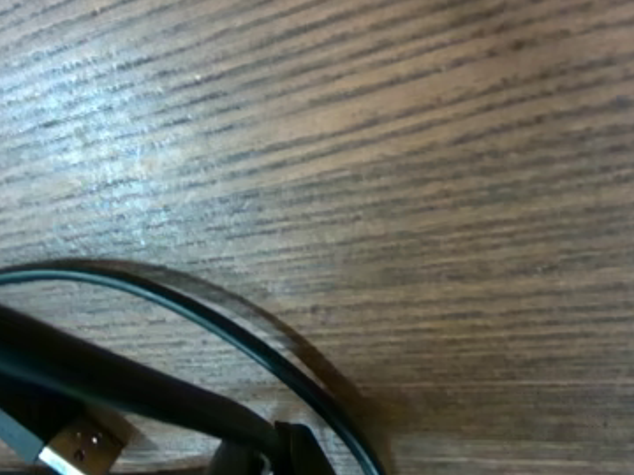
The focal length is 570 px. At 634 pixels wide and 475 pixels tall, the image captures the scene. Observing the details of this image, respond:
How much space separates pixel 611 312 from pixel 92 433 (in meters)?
0.097

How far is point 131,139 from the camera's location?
0.332 ft

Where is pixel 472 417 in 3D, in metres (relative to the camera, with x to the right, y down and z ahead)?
(0.026, 0.030, 0.097)

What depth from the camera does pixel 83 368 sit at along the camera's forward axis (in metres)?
0.060

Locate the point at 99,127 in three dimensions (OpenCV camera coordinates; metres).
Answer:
(-0.040, -0.020, 0.102)

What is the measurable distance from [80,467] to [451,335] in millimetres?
74

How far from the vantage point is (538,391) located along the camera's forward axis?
0.305ft

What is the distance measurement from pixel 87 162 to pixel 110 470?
0.221 ft

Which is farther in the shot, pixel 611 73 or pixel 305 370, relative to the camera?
pixel 305 370

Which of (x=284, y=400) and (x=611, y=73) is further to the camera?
(x=284, y=400)

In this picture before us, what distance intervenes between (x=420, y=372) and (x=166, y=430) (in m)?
0.054

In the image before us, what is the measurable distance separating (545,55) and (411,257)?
3.5 cm

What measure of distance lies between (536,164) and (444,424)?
0.045 m

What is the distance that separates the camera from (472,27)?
8.3 centimetres

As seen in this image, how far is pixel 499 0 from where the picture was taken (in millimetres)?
82

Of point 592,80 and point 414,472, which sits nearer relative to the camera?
point 592,80

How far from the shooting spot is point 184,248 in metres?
0.103

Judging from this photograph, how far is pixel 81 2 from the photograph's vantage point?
0.320 feet

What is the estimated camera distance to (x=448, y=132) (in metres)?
0.087

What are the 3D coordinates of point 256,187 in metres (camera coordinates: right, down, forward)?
(-0.010, -0.009, 0.097)

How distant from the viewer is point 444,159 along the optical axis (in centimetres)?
8.8
